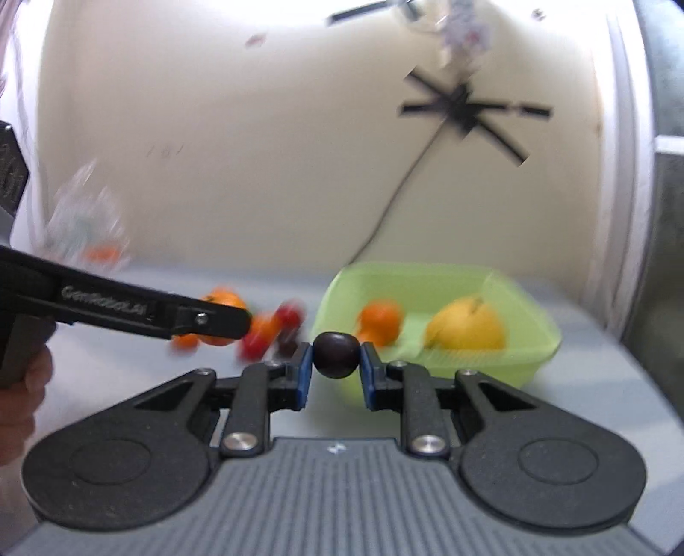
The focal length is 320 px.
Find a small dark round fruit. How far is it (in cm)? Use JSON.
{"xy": [336, 349], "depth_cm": 13.5}
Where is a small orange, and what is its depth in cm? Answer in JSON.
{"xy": [381, 321], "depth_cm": 27.5}
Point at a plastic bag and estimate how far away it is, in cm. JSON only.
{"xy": [86, 231], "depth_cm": 52.2}
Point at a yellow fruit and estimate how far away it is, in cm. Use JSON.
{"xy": [466, 325], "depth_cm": 21.2}
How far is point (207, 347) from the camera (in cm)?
29.1
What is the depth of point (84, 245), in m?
0.52
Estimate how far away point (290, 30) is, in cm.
37.7
